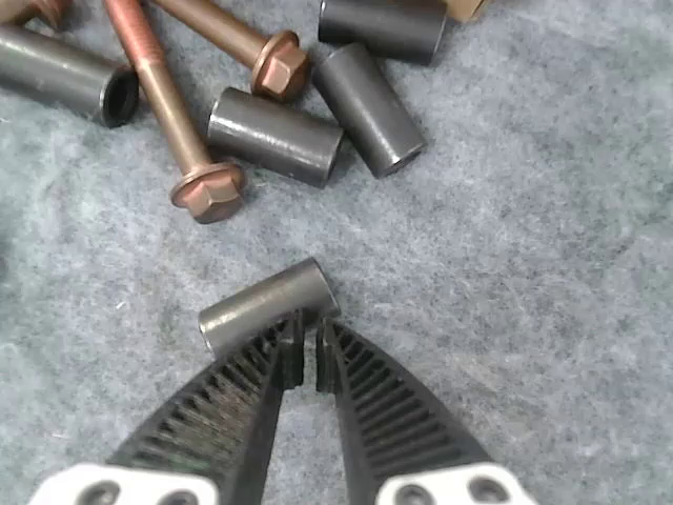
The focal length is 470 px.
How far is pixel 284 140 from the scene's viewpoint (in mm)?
126

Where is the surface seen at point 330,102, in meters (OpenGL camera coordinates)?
(-0.005, 0.042, -0.133)

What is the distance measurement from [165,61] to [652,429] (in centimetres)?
17.7

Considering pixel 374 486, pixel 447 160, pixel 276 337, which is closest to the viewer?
pixel 374 486

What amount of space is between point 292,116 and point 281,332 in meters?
0.058

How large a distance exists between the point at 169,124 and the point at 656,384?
6.23 inches

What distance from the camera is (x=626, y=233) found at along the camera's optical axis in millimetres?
144

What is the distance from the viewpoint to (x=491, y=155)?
0.476ft

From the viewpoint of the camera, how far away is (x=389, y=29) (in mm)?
132

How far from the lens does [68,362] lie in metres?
0.132

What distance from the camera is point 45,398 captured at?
0.430 feet

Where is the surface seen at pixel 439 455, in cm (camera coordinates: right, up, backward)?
(1.6, -3.5, -8.4)

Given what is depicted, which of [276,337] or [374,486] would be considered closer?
[374,486]

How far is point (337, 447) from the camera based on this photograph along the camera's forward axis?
0.134 m

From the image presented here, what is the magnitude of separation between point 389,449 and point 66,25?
149mm

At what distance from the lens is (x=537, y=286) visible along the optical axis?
14.1cm

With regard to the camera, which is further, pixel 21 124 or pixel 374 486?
pixel 21 124

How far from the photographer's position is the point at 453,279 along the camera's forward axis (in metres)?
0.140

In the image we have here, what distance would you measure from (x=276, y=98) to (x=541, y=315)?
0.100m

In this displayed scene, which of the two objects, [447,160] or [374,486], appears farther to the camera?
[447,160]

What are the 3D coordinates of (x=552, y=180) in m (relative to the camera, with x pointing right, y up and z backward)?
(0.063, 0.022, -0.145)

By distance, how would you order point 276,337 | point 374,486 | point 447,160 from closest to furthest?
point 374,486
point 276,337
point 447,160

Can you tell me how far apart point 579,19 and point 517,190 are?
6.0 centimetres
